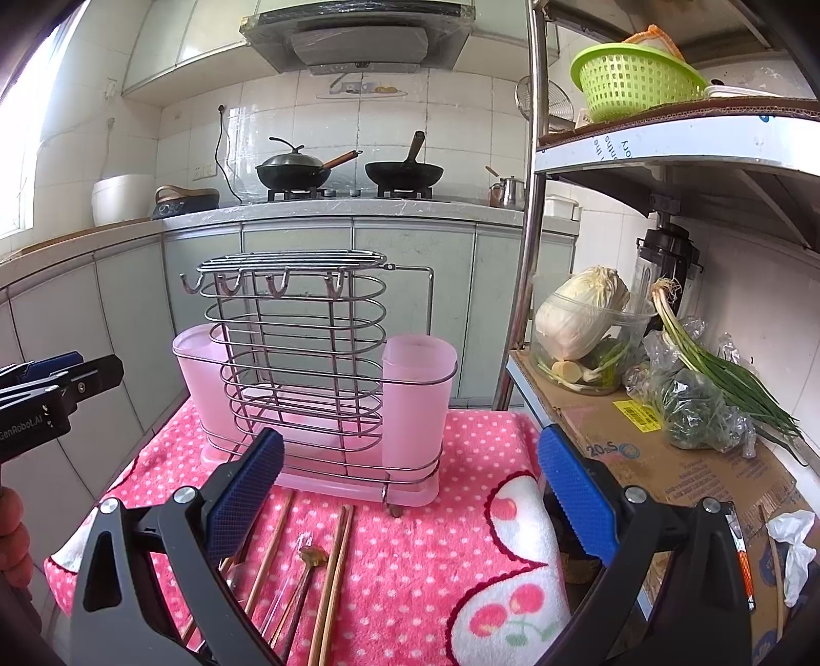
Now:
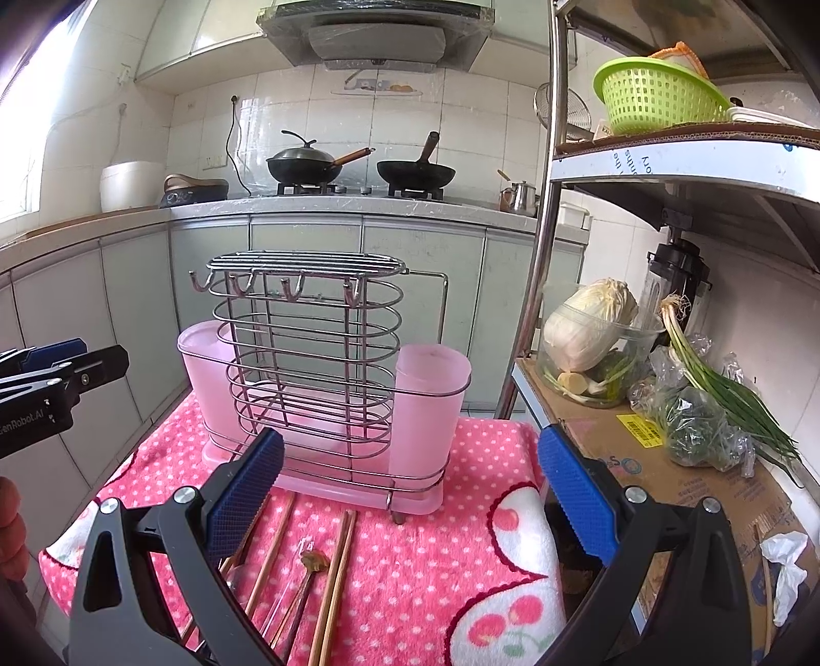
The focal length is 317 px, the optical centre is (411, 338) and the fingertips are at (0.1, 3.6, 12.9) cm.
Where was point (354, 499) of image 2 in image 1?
[351, 494]
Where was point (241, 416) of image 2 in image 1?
[237, 415]
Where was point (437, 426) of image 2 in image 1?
[427, 415]
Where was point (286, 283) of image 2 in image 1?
[270, 279]
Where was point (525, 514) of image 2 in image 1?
[522, 502]
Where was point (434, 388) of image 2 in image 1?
[421, 376]
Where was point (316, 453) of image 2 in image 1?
[312, 449]
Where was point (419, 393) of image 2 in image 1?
[406, 382]
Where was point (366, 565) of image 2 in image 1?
[364, 558]
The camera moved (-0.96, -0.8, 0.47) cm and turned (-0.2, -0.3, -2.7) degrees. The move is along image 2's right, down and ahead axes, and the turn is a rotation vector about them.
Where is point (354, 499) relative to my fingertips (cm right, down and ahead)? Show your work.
In image 1: (351, 494)
Lens distortion: too large to triangulate
Depth by eye ≈ 26.6 cm
Right of the camera ≈ -5.3 cm
Down from the camera ≈ 15.2 cm
From the fingertips = (right, down, depth) - fingertips = (-5.3, 15.2, 26.6) - (0.1, 3.6, 12.9) = (-5.4, 11.6, 13.7) cm
If I closed now, would that point be between the fingertips? no
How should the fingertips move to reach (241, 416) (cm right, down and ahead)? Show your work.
In image 1: (237, 415)
Lens distortion: large, but it has little effect on this depth
With the camera's turn undone = (237, 415) rotated by (0.2, 0.3, 2.7) degrees = (236, 405)
Shift in y = 405 - 416 = -11 px
Pixels from centre = 405 - 338 = 67 px
Depth = (focal length * move down - pixels from centre * move ahead) / shift = (317 * (-0.8) - 67 * 0.47) / (-11) = (-253.6 - 31.49) / (-11) = -285.09 / (-11) = 25.9 cm
Right of the camera ≈ -15.8 cm
Down from the camera ≈ 7.3 cm
From the fingertips = (right, down, depth) - fingertips = (-15.8, 7.3, 25.9) - (0.1, 3.6, 12.9) = (-15.9, 3.7, 13.0) cm
If I closed now, would that point be between the fingertips? no
